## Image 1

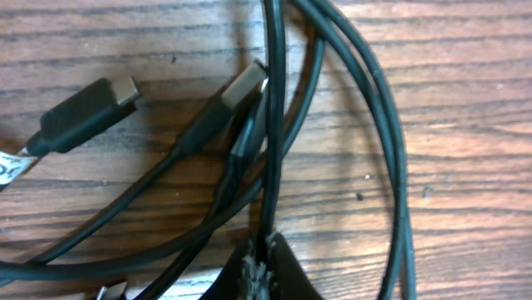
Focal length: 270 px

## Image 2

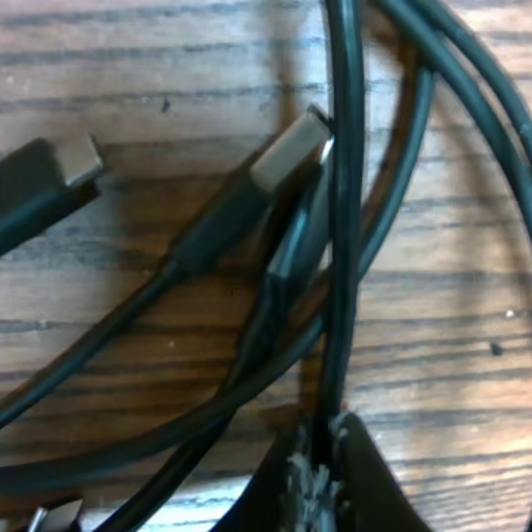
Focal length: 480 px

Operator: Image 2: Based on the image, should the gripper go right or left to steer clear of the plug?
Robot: right
